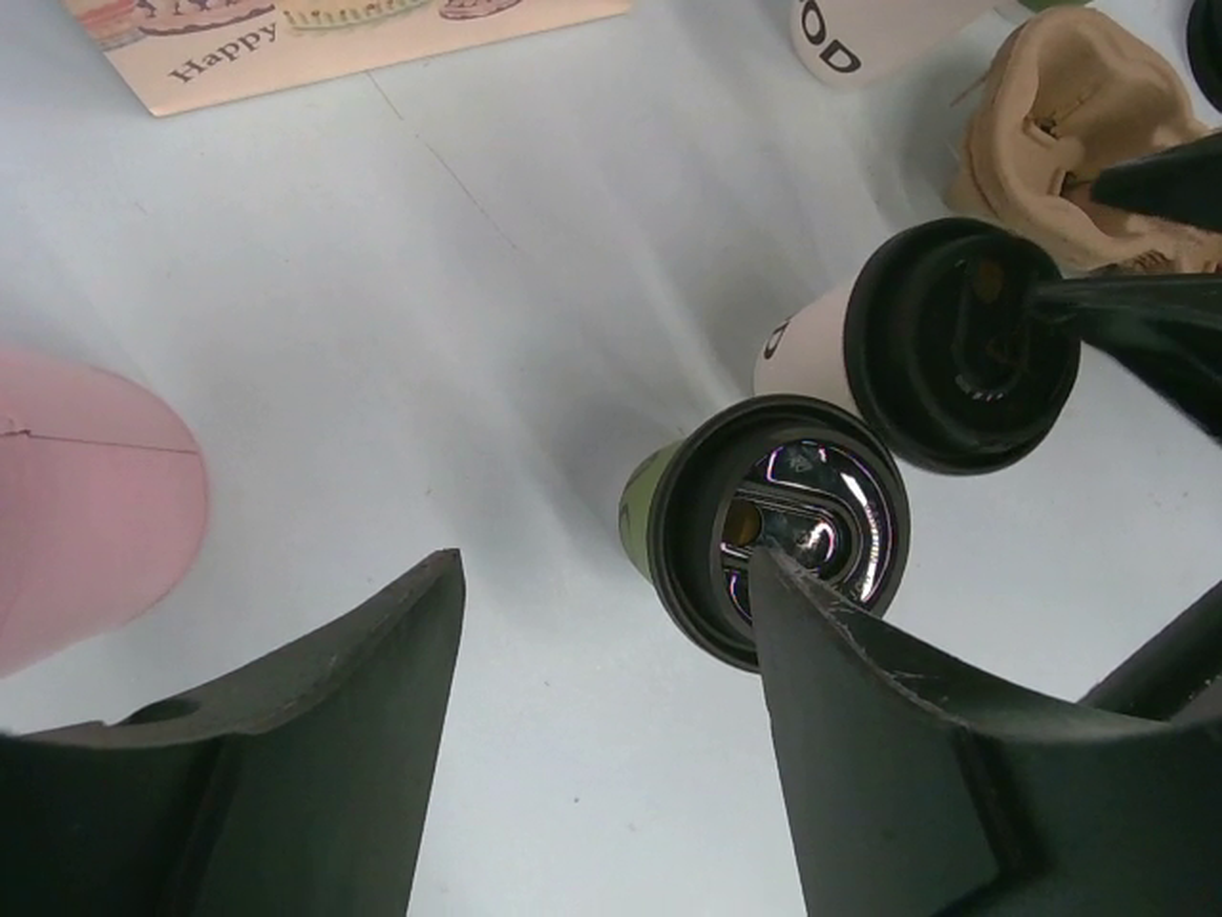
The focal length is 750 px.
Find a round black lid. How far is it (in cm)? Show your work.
Pixel: (961, 381)
Endpoints: (924, 224), (995, 468)
Span in pixels = √((995 − 924)² + (468 − 224)²) = 254 px
Physical span ≈ 8.7 cm
Depth = focal length × physical span / span in pixels = 750 × 8.7 / 254 = 25.7 cm
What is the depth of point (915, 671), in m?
0.08
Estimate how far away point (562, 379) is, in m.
0.33
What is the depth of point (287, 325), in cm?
30.5
